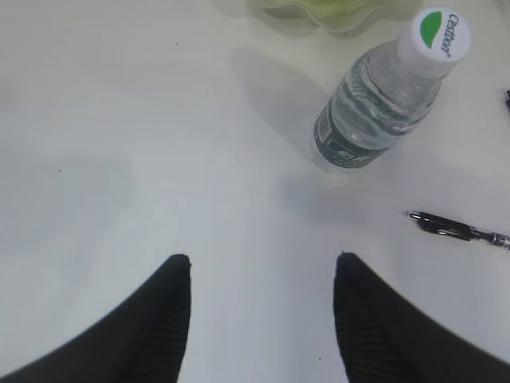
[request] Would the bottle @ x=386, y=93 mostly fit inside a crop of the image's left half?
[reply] no
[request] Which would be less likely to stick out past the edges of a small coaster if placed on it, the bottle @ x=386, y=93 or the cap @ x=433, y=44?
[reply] the cap
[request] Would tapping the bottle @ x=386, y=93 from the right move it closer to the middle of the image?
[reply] yes
